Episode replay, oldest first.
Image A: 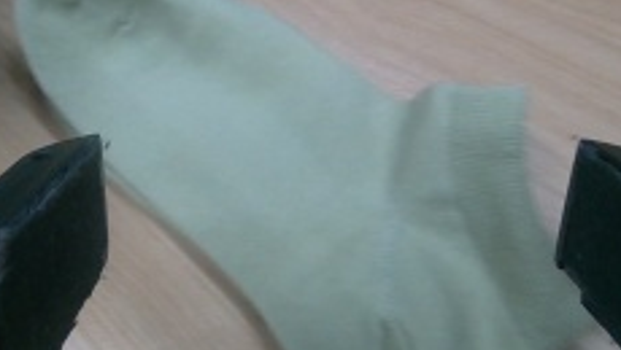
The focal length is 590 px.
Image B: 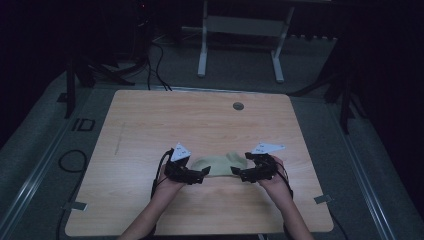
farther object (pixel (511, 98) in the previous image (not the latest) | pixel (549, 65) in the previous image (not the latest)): pixel (549, 65) in the previous image (not the latest)
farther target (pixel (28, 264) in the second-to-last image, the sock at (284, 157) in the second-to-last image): sock at (284, 157) in the second-to-last image
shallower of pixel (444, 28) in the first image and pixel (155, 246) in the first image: pixel (155, 246) in the first image
